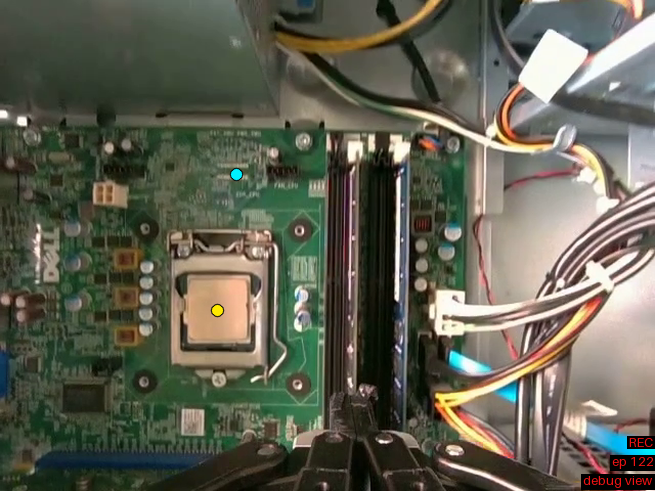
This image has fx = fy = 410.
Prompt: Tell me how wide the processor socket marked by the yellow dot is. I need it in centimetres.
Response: 3.2 cm

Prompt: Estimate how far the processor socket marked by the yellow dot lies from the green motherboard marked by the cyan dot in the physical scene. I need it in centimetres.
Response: 6.6 cm

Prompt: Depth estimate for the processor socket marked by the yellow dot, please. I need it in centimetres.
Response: 19.2 cm

